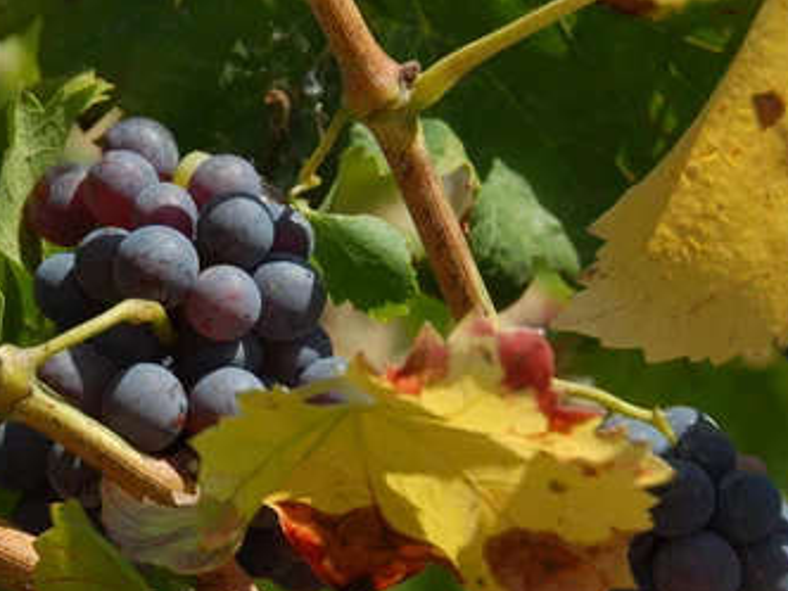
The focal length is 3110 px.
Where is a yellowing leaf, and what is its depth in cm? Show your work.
Position in the image: (433, 466)
Endpoints: (195, 447), (665, 475)
Span in pixels = sqrt((665 - 195)^2 + (475 - 447)^2) = 471 px
True span ≈ 7.5 cm
Distance = focal length * true span / span in pixels = 3110 * 7.5 / 471 = 49.5 cm
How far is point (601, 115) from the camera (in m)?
0.624
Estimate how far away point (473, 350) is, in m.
0.479
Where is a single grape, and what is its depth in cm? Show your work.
Position in the image: (696, 573)
Endpoints: (653, 566), (739, 580)
Span in pixels = sqrt((739 - 653)^2 + (580 - 566)^2) = 87 px
True span ≈ 1.5 cm
Distance = focal length * true span / span in pixels = 3110 * 1.5 / 87 = 53.6 cm
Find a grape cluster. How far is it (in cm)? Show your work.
Position in the image: (202, 295)
Endpoints: (93, 509), (169, 134)
Span in pixels = sqrt((169 - 93)^2 + (509 - 134)^2) = 383 px
True span ≈ 6.6 cm
Distance = focal length * true span / span in pixels = 3110 * 6.6 / 383 = 53.6 cm
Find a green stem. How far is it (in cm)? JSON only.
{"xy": [563, 8], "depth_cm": 52.0}
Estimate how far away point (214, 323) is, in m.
0.529
